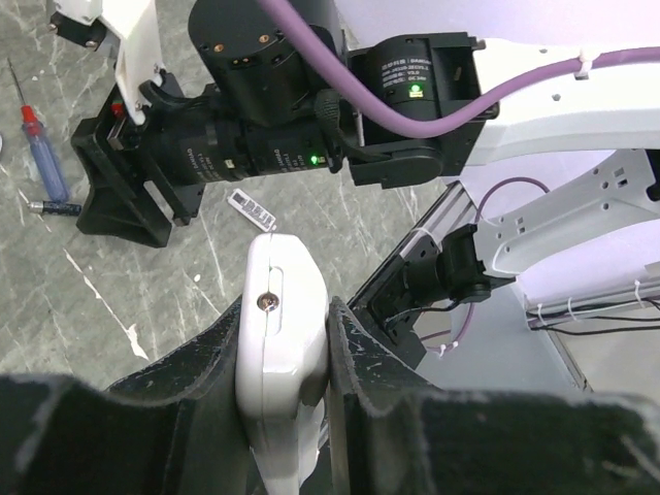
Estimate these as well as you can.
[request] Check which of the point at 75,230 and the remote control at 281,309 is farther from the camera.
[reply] the point at 75,230
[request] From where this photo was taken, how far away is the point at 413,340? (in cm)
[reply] 60.3 cm
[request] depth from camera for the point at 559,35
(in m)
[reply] 0.644 m
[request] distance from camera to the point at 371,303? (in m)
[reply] 0.568 m
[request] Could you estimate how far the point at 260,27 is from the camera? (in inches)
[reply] 7.8 in
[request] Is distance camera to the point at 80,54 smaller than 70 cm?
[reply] yes
